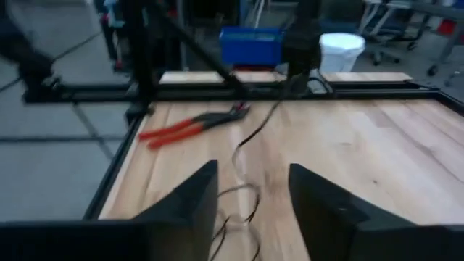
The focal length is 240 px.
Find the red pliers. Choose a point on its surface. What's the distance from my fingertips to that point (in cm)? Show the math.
Where the fingertips would meet: at (255, 171), depth ≈ 10.9 cm
Red pliers: at (191, 127), depth ≈ 46.8 cm
Ahead = object depth - fingertip depth = 46.8 - 10.9 = 35.9 cm
Right of the fingertips ≈ -9.4 cm
Down from the fingertips ≈ -2.8 cm
Total distance = √(ahead² + right² + down²) = √(35.9² + (-9.4)² + (-2.8)²) = 37.2 cm
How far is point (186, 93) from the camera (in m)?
0.561
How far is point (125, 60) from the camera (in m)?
2.333
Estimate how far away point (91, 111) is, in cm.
194.4
